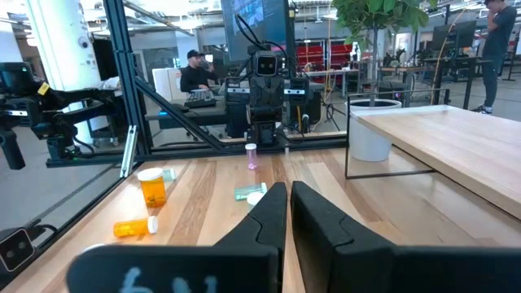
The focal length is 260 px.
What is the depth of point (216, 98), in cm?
129.6
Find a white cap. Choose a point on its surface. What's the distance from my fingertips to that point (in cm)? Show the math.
Where the fingertips would meet: pixel (289, 192), depth ≈ 10.9 cm
White cap: pixel (149, 174), depth ≈ 49.9 cm
Forward = object depth − fingertip depth = 49.9 − 10.9 = 39.0 cm
Right of the fingertips ≈ -22.8 cm
Down from the fingertips ≈ 3.2 cm
Straight-line distance = √(forward² + right² + down²) = √(39.0² + (-22.8)² + 3.2²) = 45.3 cm
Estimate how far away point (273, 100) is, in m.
0.558
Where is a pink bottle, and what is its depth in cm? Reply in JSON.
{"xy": [250, 146], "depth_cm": 64.3}
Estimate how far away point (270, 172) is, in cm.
63.9
